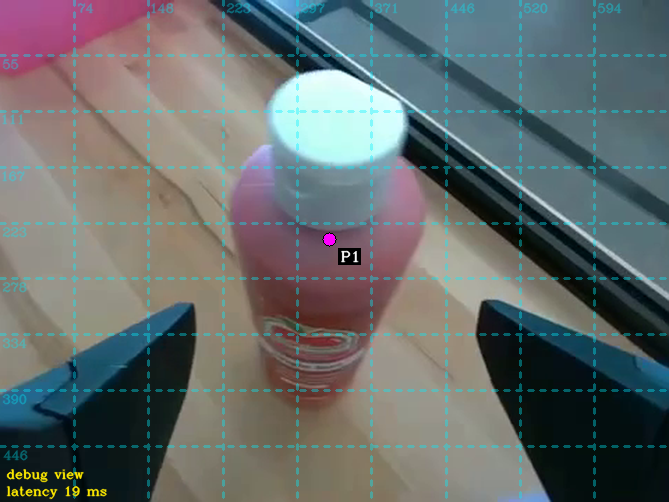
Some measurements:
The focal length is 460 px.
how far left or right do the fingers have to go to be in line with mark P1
5 mm to the left.
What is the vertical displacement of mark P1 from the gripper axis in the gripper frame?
22 mm up.
